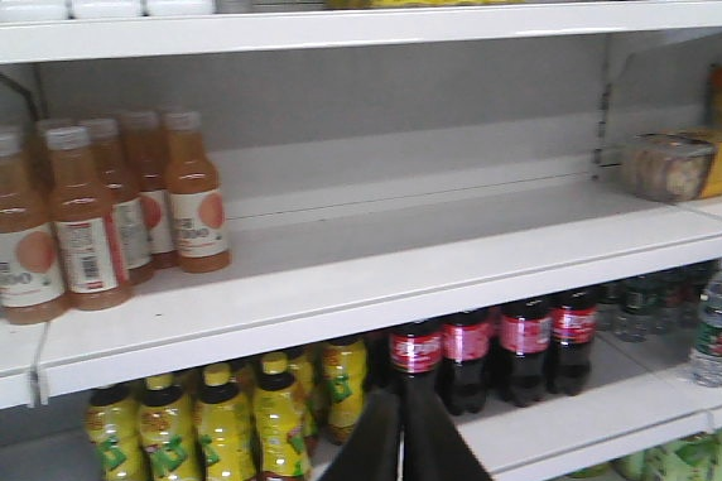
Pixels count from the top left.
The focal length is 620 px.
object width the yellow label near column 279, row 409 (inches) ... 2.2
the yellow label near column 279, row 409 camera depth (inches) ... 30.7
